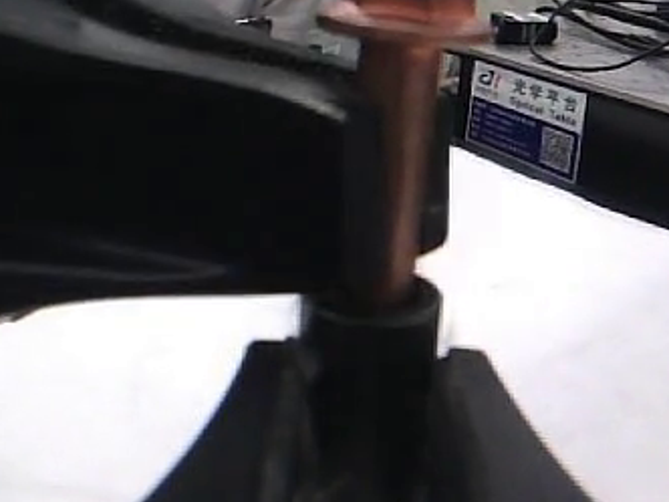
Looking at this photo, would you say the black sleeve at column 365, row 442 is nearer to the camera than the point at column 486, row 216?
A. No
B. Yes
-> B.
Looking at this photo, would you say the point at column 63, row 422 is nearer to the camera than the point at column 393, row 182?
A. Yes
B. No
-> B.
Looking at this photo, would you say the point at column 589, row 117 is nearer to the camera than the point at column 105, row 464?
A. No
B. Yes
-> A.
Looking at this photo, would you say the point at column 83, row 480 is nearer to the camera than the point at column 537, row 253?
A. No
B. Yes
-> B.
Find the real distance, not the image one, between the black sleeve at column 365, row 442 and the point at column 486, row 216.
A. 33.9 inches
B. 10.5 inches
C. 18.9 inches
D. 5.9 inches
-> C.
What's the length of the vector from the point at column 537, row 253 to the point at column 105, row 464?
A. 10.7 inches
B. 5.5 inches
-> A.
